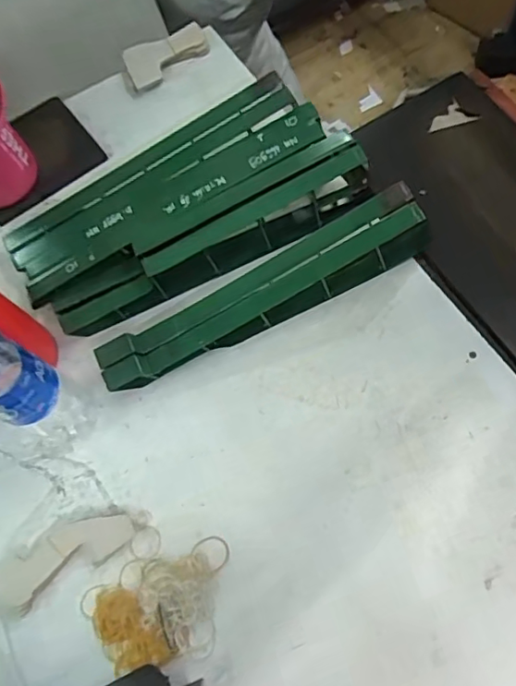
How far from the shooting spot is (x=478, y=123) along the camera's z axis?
1.59 meters

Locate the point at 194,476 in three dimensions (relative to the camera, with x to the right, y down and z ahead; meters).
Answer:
(-0.073, 0.188, 0.748)

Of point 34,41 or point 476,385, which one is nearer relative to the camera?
point 476,385

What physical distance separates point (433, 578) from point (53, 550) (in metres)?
0.49

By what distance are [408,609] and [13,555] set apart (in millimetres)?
510

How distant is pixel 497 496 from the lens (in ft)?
2.16

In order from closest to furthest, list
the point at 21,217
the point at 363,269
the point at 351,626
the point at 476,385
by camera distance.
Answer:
the point at 351,626 → the point at 476,385 → the point at 363,269 → the point at 21,217

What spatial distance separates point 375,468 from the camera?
71.0cm

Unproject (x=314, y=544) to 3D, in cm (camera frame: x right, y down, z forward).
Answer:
(8.4, 27.2, 69.4)

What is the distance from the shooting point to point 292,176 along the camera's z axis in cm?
78.6

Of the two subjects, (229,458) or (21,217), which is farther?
(21,217)

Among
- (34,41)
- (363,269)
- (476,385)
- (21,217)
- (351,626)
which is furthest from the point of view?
(34,41)

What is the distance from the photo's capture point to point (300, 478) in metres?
0.72

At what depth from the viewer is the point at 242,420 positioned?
2.513ft

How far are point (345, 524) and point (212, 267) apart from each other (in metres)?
0.43

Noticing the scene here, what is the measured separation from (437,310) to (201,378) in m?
0.36

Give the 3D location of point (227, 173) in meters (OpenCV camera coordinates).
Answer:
(-0.029, -0.240, 0.819)

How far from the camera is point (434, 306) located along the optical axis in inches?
30.03

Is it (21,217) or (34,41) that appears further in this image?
(34,41)

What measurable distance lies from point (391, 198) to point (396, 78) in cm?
144.5

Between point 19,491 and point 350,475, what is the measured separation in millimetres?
448

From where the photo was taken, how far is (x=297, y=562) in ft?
2.26

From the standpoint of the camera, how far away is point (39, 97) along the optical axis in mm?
1184
